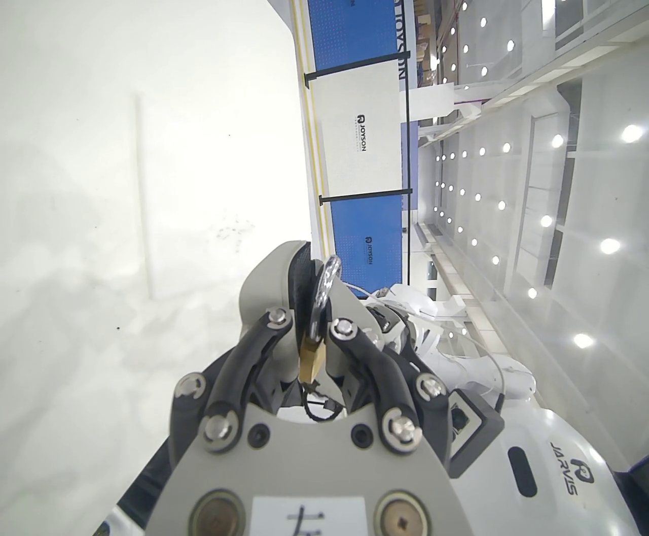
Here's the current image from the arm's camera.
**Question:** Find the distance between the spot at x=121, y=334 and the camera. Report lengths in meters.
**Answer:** 0.213 meters

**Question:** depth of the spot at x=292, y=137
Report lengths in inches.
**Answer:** 23.7 inches

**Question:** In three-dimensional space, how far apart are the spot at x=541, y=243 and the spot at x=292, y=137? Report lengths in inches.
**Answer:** 264.5 inches

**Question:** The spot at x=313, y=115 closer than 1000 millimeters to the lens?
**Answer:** No

